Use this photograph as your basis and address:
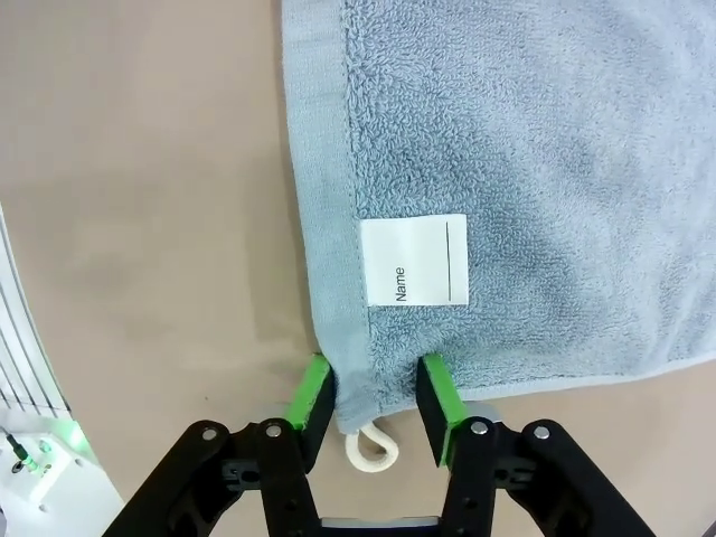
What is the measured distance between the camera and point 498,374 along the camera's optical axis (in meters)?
0.153

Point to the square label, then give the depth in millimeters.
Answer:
(414, 260), 134 millimeters

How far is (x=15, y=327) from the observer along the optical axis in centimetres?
30.2

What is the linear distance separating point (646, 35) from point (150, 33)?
170 millimetres

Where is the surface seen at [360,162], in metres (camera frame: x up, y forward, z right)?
(0.035, 0.120, 0.000)

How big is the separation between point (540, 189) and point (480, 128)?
3.0 cm

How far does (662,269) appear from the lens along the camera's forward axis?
5.44 inches

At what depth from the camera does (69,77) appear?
0.337 feet

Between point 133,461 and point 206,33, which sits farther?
point 133,461

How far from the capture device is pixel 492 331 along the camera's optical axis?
0.144 m

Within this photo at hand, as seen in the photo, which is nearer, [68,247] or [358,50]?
[358,50]

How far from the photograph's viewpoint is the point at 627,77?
108mm

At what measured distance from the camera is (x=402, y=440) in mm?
169

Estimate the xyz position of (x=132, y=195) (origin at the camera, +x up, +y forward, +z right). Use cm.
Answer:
(2.8, 12.2, -7.8)

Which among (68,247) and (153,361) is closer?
(68,247)

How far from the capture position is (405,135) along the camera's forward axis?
0.384 feet

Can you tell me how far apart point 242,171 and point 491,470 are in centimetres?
11.0

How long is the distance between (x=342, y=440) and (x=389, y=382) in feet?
0.134
